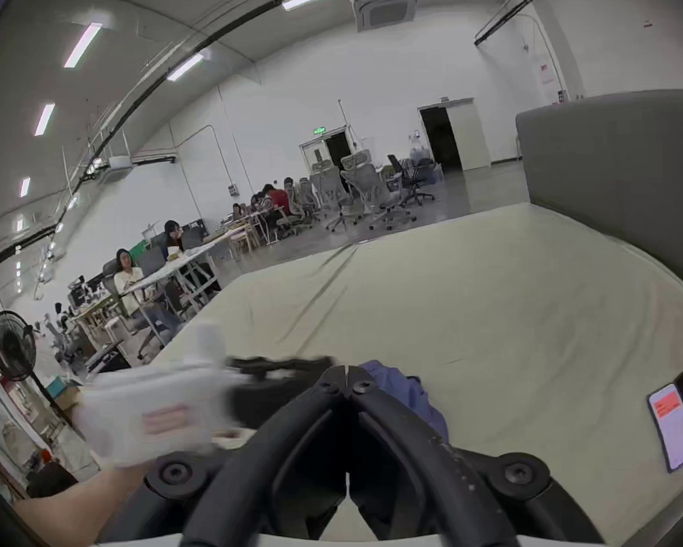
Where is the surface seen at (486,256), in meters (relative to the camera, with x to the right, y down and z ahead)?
(0.523, -0.056, 0.799)

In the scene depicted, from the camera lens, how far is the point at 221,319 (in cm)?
109.6

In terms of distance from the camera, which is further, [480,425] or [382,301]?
[382,301]

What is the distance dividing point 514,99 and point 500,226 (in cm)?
688.7

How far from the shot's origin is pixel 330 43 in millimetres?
4663

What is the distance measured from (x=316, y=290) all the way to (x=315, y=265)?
0.311 m

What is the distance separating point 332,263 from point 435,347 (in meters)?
0.794

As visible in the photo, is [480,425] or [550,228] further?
[550,228]

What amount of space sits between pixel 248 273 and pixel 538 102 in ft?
26.559

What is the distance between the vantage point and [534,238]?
767 mm

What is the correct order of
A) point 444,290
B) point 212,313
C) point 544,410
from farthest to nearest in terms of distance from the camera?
point 212,313, point 444,290, point 544,410

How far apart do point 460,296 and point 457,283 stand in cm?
6.8

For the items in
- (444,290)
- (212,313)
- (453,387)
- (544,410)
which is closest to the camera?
(544,410)

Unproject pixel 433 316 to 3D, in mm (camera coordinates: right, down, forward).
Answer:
(246, 117, 635)

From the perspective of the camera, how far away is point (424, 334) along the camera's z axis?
58.9 cm

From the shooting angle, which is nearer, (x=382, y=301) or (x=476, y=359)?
(x=476, y=359)

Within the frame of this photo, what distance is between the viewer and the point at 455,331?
0.554m

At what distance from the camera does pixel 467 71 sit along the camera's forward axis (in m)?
4.464

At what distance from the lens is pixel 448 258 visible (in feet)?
2.925

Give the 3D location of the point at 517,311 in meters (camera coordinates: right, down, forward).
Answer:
(0.436, 0.100, 0.515)

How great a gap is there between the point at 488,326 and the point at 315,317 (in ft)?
1.770

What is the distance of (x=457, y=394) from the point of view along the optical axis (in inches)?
15.88

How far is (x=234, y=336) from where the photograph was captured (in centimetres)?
90.5
